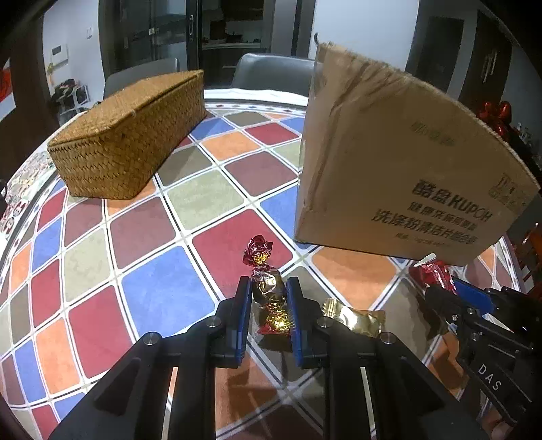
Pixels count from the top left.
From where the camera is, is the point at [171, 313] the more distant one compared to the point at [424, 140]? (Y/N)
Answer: Y.
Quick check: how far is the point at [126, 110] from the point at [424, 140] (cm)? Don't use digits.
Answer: Twenty-six centimetres.
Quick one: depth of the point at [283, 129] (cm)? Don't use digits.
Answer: Thirty-two centimetres.
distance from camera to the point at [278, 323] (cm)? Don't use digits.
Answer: Eleven centimetres.
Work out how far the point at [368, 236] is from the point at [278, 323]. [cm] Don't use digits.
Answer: Ten centimetres.
